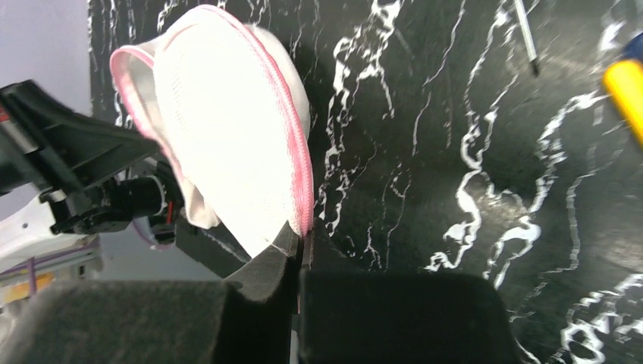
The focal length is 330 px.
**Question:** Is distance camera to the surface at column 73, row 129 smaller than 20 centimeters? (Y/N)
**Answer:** N

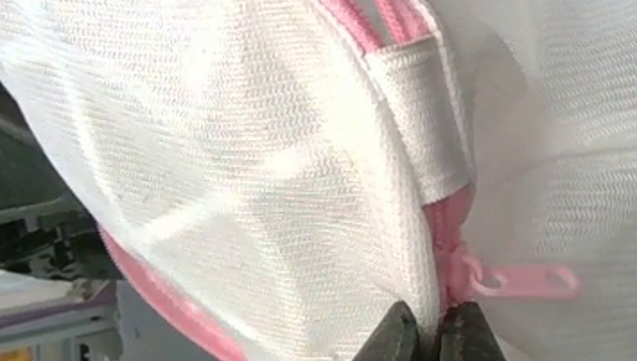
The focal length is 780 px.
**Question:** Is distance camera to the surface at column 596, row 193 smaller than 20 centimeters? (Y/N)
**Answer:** Y

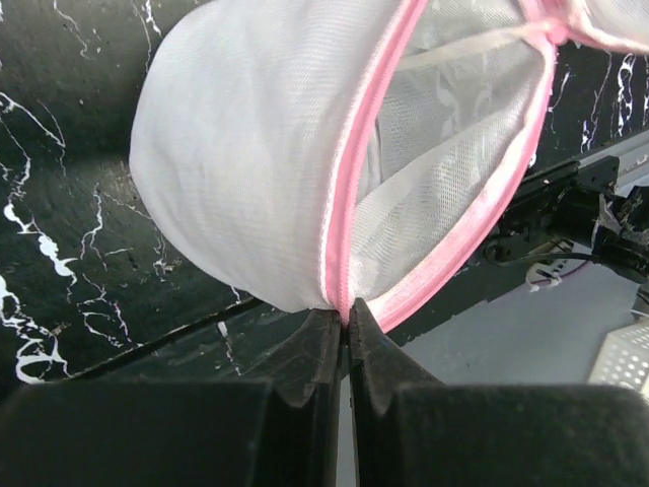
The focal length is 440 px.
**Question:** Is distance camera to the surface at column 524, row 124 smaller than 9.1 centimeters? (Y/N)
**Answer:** N

